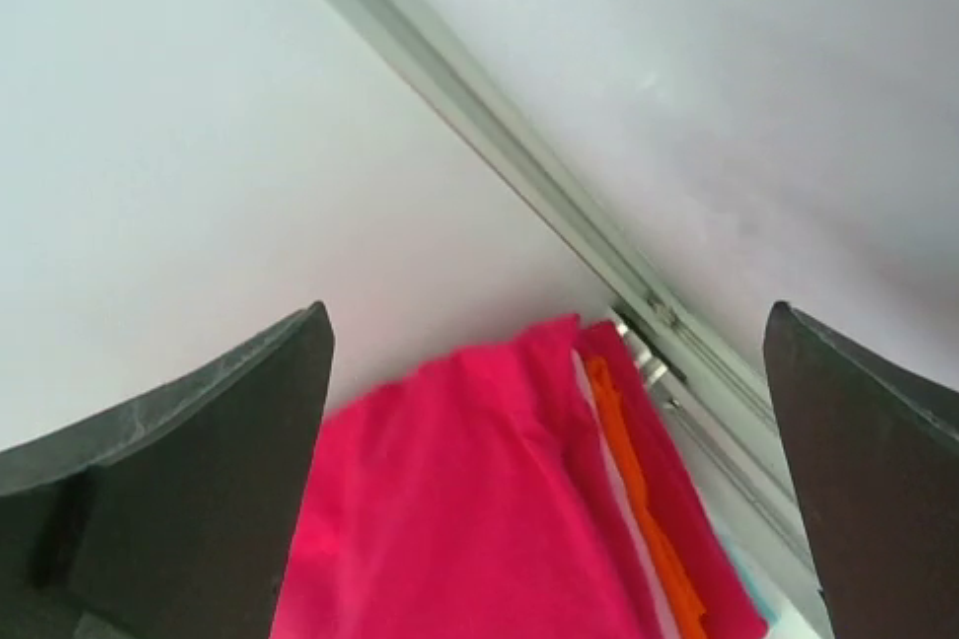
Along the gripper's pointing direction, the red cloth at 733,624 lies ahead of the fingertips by 0.010 metres.
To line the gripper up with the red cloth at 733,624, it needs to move 0.087 metres right.
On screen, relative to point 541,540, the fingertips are higher.
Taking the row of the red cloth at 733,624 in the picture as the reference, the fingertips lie above it.
